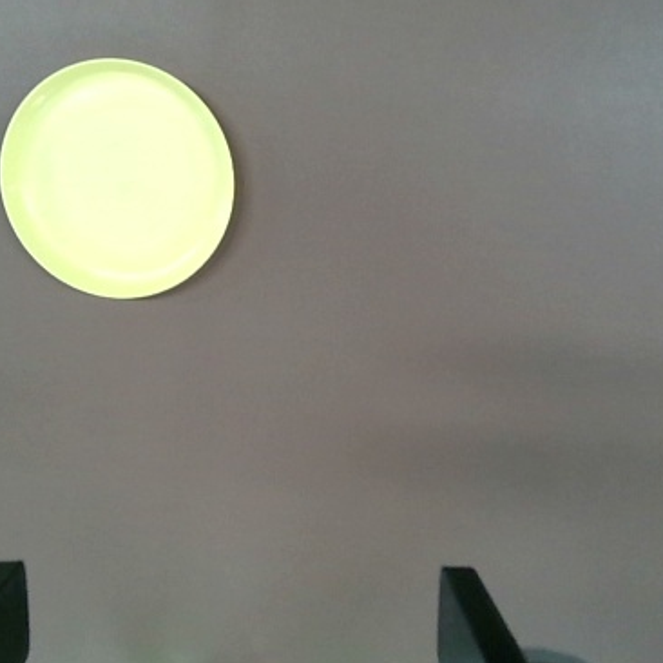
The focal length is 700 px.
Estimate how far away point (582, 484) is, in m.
0.627
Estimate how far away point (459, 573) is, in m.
0.141
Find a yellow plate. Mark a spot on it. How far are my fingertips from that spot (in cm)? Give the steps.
Where the fingertips would meet: pixel (241, 584), depth ≈ 16.4 cm
Yellow plate: pixel (115, 154), depth ≈ 56.0 cm
Forward = object depth - fingertip depth = 56.0 - 16.4 = 39.6 cm
Right of the fingertips ≈ -12.7 cm
Down from the fingertips ≈ -19.9 cm
Straight-line distance = √(forward² + right² + down²) = √(39.6² + (-12.7)² + (-19.9)²) = 46.1 cm
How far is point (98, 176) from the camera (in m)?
0.565
